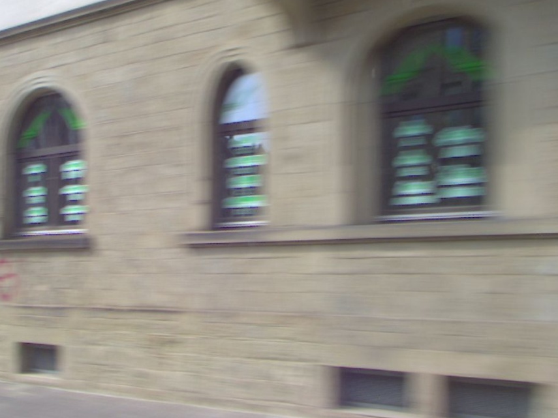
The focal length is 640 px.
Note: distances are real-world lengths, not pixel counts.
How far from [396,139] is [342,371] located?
522 cm

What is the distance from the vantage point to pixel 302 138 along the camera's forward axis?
21.6ft

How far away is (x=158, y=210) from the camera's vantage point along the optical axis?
726 centimetres

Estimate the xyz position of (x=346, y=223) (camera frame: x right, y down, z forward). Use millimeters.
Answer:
(634, 142, 6338)

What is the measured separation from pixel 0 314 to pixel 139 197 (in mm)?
2690

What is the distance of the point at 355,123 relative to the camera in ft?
21.4

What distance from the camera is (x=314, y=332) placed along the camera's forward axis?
20.7 ft

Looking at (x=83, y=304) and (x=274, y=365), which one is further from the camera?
(x=83, y=304)

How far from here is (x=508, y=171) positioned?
233 inches

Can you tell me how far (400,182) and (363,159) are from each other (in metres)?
4.31

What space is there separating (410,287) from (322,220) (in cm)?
106

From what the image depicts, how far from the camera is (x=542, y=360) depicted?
18.1ft

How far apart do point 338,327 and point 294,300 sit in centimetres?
54

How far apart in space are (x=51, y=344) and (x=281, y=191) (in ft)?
11.8

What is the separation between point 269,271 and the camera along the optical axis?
6614 mm

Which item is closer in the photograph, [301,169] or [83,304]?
[301,169]

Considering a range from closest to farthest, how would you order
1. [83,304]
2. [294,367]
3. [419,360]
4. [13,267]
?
[419,360] → [294,367] → [83,304] → [13,267]

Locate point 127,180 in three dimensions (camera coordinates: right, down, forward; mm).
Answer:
(-1801, -327, 7489)

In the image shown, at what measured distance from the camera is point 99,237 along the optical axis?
7.58m

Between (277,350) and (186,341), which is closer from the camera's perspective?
(277,350)

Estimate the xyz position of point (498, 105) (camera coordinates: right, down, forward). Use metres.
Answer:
(1.90, -0.87, 6.05)

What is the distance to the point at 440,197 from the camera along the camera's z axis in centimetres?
1036

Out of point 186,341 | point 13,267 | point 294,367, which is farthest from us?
point 13,267
